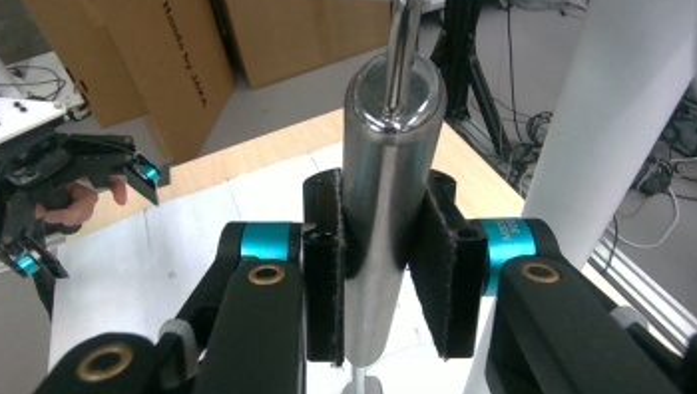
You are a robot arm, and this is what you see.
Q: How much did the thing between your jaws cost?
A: I can't tell from the photo.
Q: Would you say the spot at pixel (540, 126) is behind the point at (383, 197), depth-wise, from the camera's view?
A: yes
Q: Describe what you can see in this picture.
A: A black gripper with teal bands holds a shiny metal cylinder above a white-covered wooden table, with another gripper held by a hand on the left and cardboard and cables in the background.
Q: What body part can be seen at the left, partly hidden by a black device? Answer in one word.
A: Hand
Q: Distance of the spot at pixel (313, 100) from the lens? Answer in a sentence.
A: The range from the camera to the spot at pixel (313, 100) is 189.3 cm.
